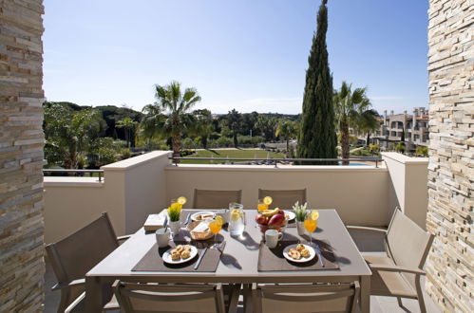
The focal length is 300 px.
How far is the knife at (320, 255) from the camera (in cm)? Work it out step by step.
Opposite edges: (316, 244), (323, 267)
Actual size across the view ≈ 14.8 cm
Apparent size = √((323 - 316)² + (267 - 244)²) = 24 px
Distance = focal length × actual size / apparent size = 300 × 14.8 / 24 = 185.0 cm
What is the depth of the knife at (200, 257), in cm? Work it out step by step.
Opposite edges: (206, 247), (194, 270)
Actual size across the view ≈ 15.4 cm
Apparent size = √((206 - 194)² + (270 - 247)²) = 26 px
Distance = focal length × actual size / apparent size = 300 × 15.4 / 26 = 177.7 cm
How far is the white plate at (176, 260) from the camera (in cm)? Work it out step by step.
Opposite edges: (162, 259), (197, 249)
Actual size across the view ≈ 22.7 cm
Apparent size = √((197 - 162)² + (259 - 249)²) = 36 px
Distance = focal length × actual size / apparent size = 300 × 22.7 / 36 = 189.2 cm
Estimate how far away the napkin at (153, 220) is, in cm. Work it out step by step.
Opposite edges: (143, 225), (167, 217)
Actual size across the view ≈ 20.1 cm
Apparent size = √((167 - 143)² + (225 - 217)²) = 25 px
Distance = focal length × actual size / apparent size = 300 × 20.1 / 25 = 241.2 cm
